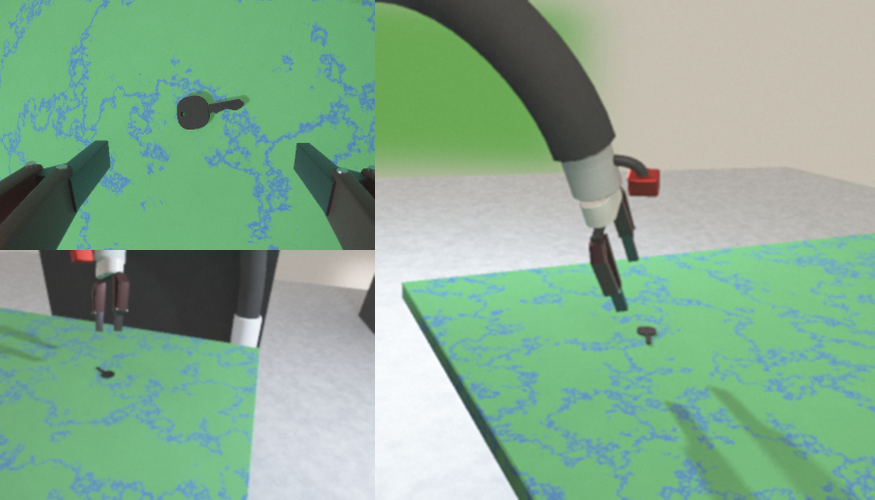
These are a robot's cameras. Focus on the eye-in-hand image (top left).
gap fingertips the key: 9cm
